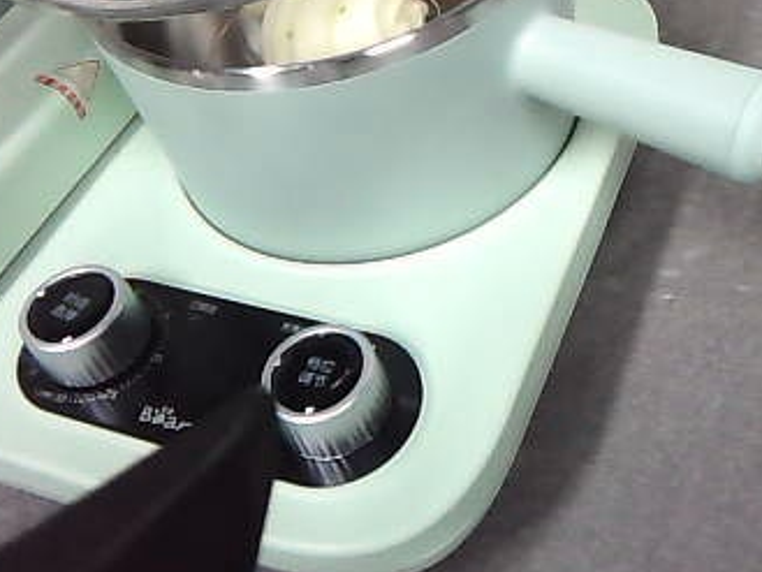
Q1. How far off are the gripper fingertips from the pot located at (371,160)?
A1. Approx. 0.196 meters

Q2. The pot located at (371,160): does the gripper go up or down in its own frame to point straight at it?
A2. Down

